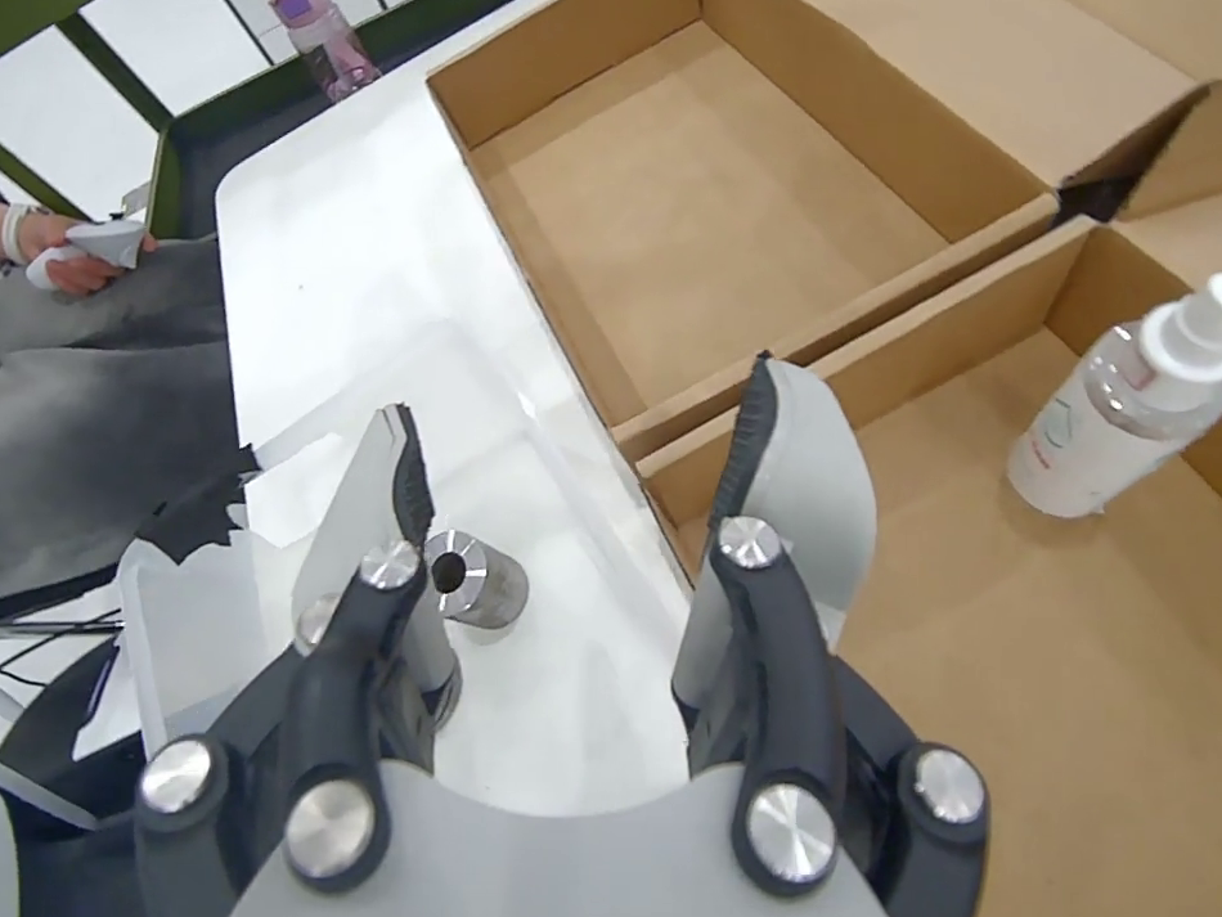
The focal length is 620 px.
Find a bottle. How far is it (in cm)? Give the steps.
Pixel: (1126, 395)
Edges: (1098, 338), (1191, 443)
Span in pixels = √((1191 - 1098)² + (443 - 338)²) = 140 px
True span ≈ 4.1 cm
Distance from the camera = focal length · true span / span in pixels = 620 · 4.1 / 140 = 18.2 cm
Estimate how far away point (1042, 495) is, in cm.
23.8
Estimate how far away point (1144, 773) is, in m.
0.204
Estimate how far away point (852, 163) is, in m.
0.355
